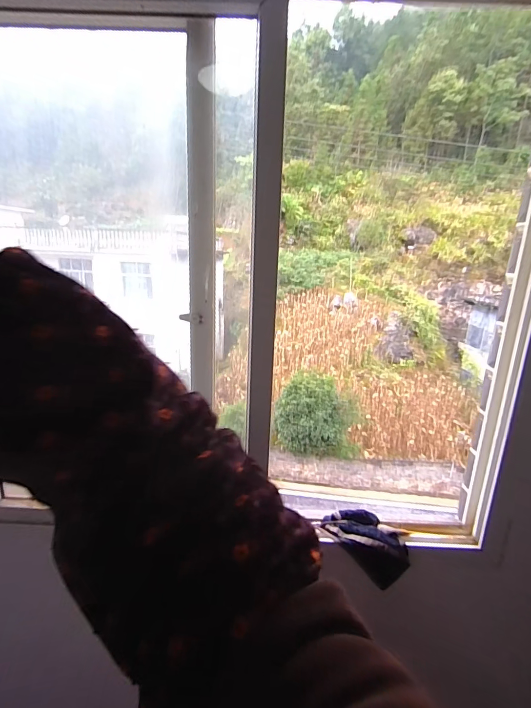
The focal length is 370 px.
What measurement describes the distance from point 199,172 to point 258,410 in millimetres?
452

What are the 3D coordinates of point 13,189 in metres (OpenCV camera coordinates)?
(-0.468, -0.305, 0.686)

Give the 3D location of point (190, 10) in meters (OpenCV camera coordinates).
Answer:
(-0.118, -0.537, 0.578)

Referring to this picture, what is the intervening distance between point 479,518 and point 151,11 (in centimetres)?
112.6

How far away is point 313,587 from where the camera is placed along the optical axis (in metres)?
0.181

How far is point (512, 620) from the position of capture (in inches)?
40.23

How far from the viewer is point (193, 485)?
194 millimetres

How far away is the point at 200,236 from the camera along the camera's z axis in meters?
0.684

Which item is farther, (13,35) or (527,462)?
(527,462)

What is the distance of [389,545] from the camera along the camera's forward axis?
2.607 ft

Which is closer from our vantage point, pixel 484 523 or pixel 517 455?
pixel 484 523

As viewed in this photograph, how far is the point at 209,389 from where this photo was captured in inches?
29.81

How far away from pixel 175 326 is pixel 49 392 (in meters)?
0.760

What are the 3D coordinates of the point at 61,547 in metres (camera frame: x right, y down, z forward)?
(-0.109, 0.104, 0.198)

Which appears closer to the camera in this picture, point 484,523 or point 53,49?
point 53,49

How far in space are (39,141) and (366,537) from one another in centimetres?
101.5

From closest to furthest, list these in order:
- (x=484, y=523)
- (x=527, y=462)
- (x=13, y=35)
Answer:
(x=13, y=35), (x=484, y=523), (x=527, y=462)

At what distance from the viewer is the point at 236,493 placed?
20.1 centimetres

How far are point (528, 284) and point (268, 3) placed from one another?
2.092 feet

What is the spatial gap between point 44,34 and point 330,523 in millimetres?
1112

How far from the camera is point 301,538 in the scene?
0.632 ft

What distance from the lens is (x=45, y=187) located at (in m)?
0.701

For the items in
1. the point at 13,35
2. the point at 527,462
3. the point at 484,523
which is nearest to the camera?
the point at 13,35
